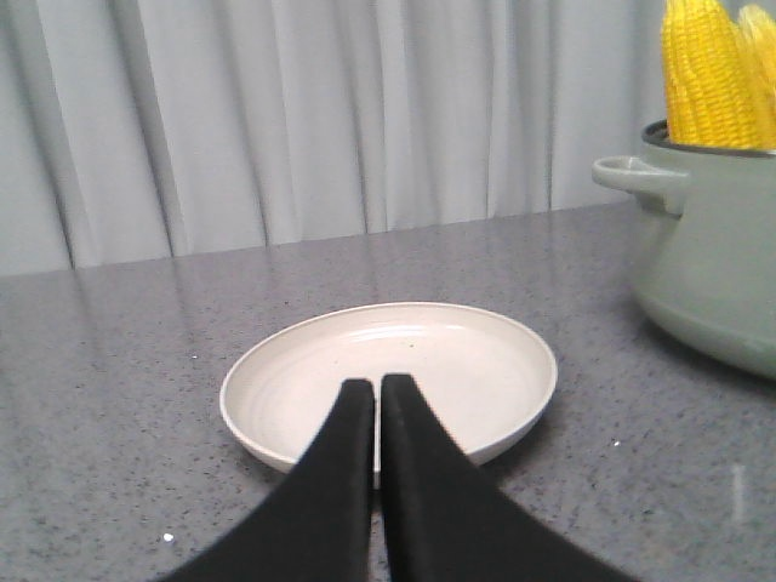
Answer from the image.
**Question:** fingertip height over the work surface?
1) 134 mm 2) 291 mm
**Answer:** 1

